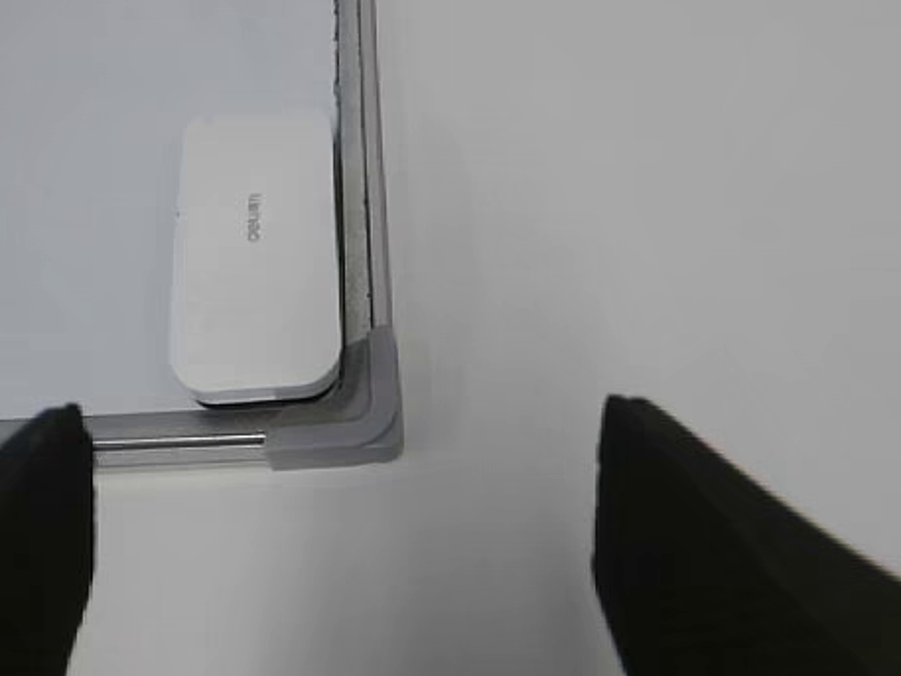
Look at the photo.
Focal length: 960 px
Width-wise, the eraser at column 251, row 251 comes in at 6 centimeters.
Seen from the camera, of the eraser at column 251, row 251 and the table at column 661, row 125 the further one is the table.
